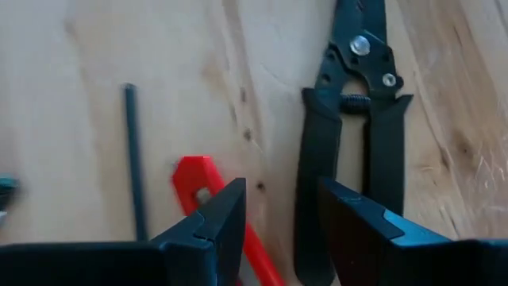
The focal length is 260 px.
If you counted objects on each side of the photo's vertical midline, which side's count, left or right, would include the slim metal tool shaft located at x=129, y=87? Left
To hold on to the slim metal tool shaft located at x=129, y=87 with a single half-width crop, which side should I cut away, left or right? Right
